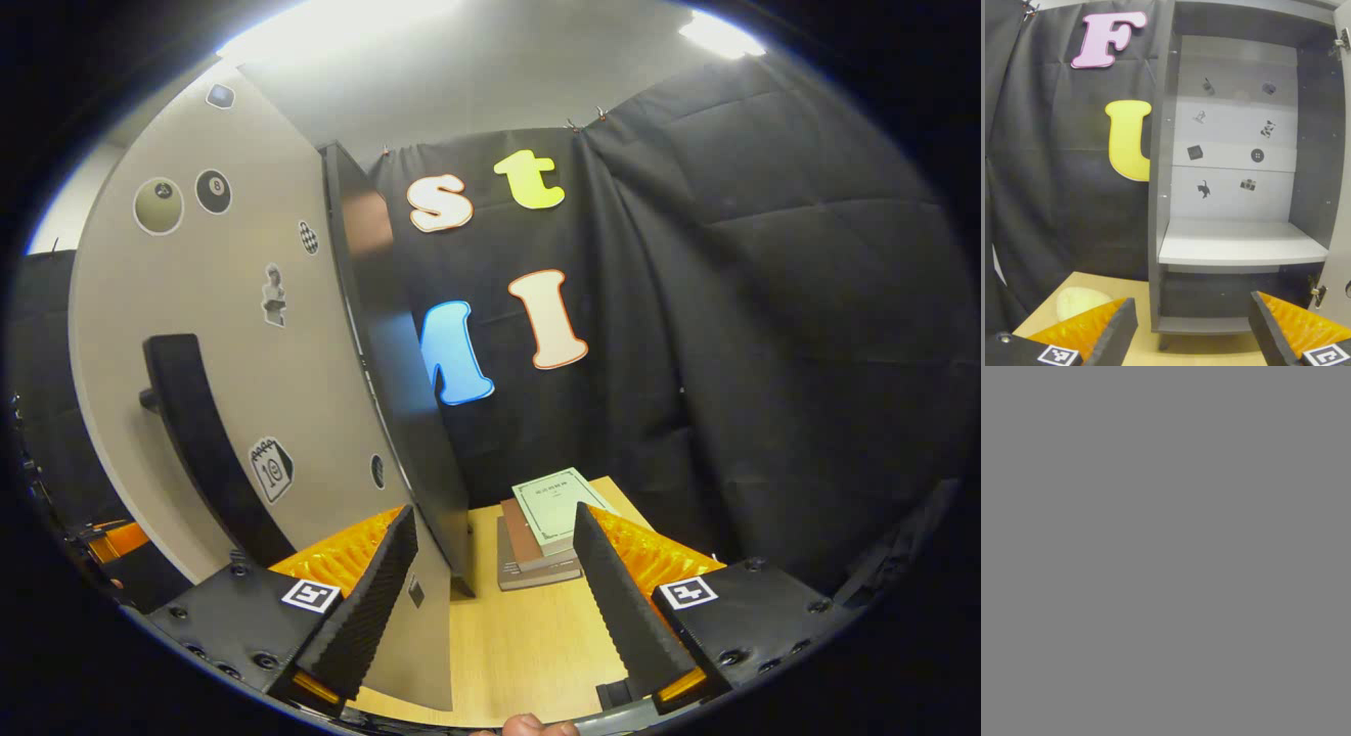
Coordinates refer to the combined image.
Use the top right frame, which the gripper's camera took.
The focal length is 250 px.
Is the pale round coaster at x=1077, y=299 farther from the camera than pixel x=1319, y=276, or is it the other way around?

pale round coaster at x=1077, y=299

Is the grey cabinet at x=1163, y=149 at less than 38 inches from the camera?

yes

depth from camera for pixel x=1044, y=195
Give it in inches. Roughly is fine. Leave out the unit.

36

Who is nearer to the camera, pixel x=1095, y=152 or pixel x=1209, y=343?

pixel x=1209, y=343

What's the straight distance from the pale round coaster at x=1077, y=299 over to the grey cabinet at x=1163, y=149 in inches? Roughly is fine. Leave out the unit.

22

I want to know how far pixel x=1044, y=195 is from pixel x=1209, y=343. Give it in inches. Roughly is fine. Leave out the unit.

33

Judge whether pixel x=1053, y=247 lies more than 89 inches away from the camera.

no

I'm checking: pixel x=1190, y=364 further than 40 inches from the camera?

no

